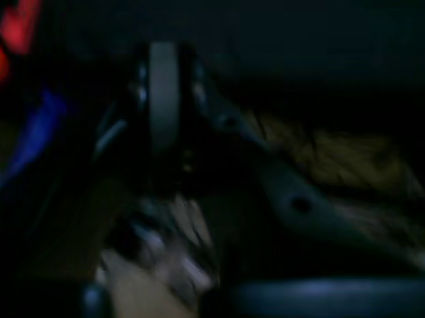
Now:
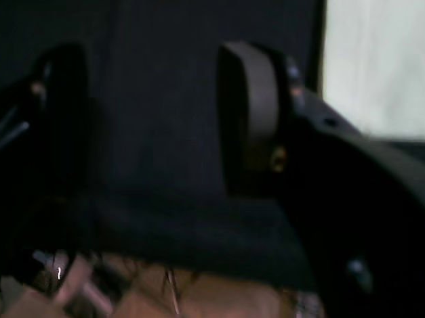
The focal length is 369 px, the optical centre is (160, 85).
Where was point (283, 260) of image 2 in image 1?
[393, 58]
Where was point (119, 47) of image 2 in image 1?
out of view
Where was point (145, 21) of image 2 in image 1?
out of view
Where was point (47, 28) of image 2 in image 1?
out of view
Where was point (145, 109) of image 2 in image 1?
out of view
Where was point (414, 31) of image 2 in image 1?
out of view
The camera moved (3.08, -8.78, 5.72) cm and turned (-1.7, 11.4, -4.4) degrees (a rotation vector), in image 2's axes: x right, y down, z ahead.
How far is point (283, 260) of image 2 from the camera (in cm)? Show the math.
In image 1: (393, 58)
Lens distortion: small
Without the rotation = (393, 58) rotated by (1.7, -11.4, 4.4) degrees = (303, 64)
Shift in y = 64 − 260 = -196 px
Pixels from centre = 64 − 85 = -21 px
Depth = (focal length × move down − pixels from centre × move ahead) ÷ shift = (369 × (-8.78) − (-21) × 5.72) ÷ (-196) = (-3239.82 − (-120.12)) ÷ (-196) = -3119.7 ÷ (-196) = 15.9 cm
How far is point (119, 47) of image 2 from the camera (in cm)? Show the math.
In image 1: out of view, so can't triangulate
Depth ≈ 18.1 cm
